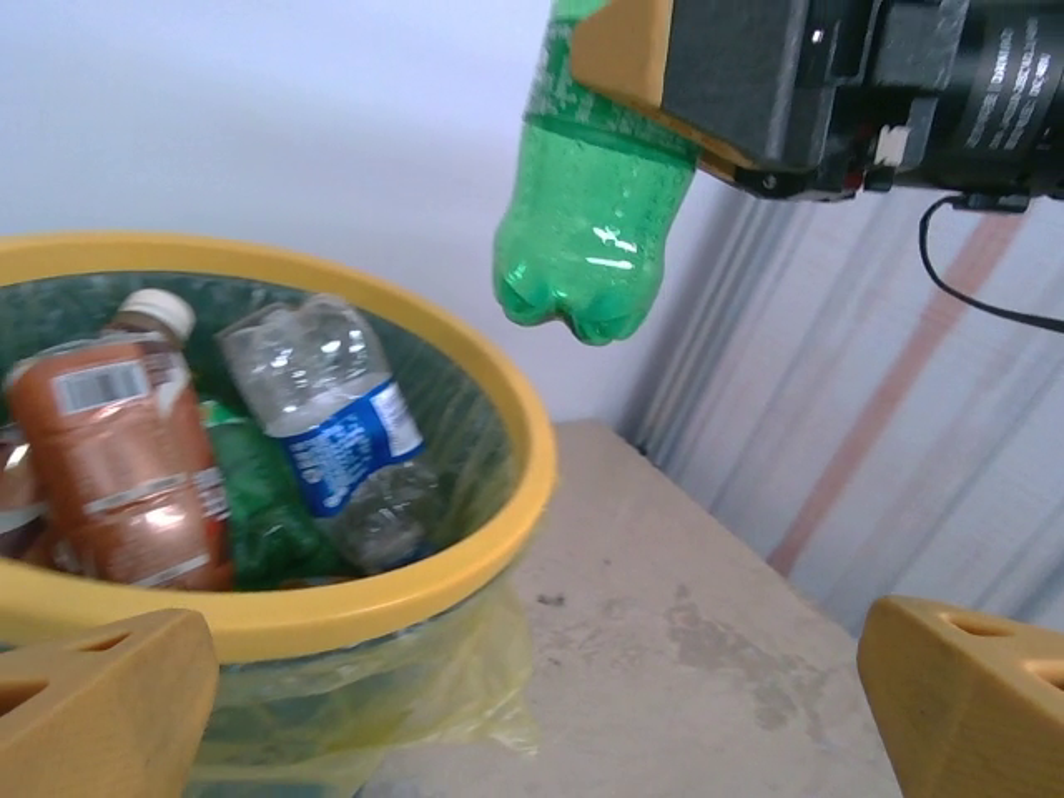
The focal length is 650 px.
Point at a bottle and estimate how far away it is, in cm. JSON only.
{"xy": [604, 175], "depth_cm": 21.1}
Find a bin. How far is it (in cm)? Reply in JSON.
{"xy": [408, 655], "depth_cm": 20.6}
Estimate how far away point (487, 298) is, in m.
0.755
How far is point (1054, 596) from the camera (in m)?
0.643
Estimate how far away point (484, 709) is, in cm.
26.4
